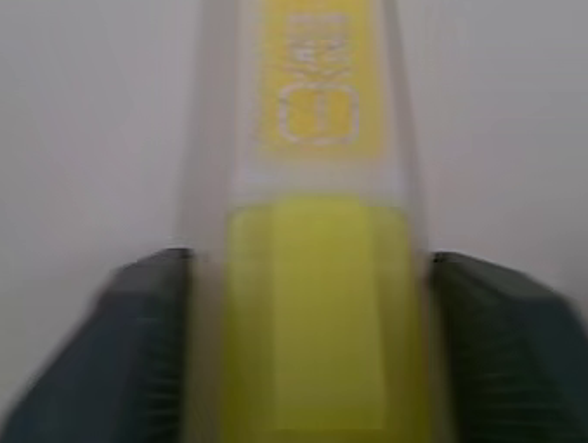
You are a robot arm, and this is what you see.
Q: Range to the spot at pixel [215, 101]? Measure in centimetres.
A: 12.1 centimetres
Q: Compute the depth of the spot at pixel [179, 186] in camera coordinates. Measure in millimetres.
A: 109 millimetres
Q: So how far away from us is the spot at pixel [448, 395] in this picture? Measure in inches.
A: 3.7 inches
